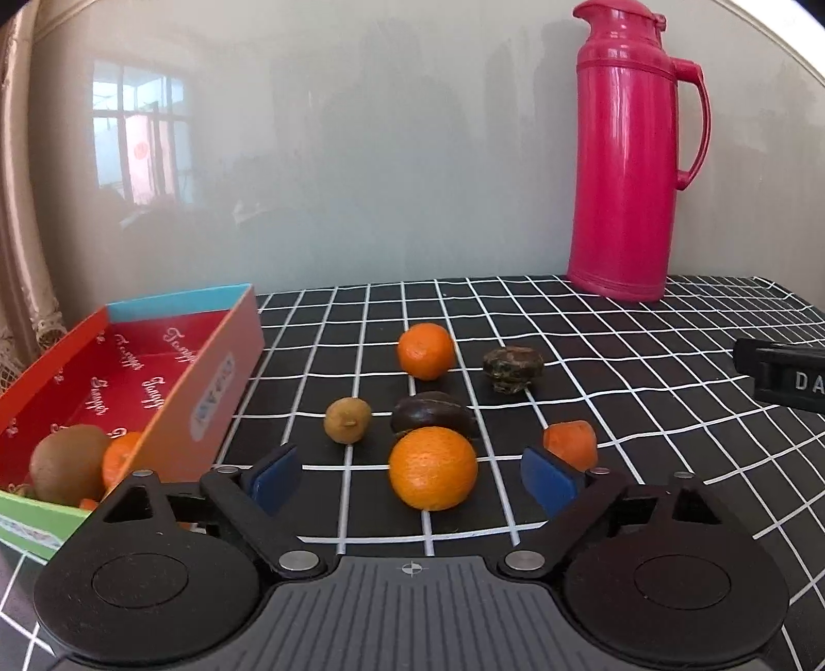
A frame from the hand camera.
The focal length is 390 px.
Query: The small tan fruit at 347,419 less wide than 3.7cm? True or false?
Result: True
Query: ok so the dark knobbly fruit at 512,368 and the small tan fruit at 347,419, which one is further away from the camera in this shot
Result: The dark knobbly fruit
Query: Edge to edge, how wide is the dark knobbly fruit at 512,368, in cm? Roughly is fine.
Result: 4cm
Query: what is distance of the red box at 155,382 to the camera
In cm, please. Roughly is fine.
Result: 27cm
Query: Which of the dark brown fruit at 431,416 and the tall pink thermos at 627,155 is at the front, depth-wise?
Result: The dark brown fruit
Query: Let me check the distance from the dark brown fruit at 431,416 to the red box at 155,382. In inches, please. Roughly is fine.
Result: 9in
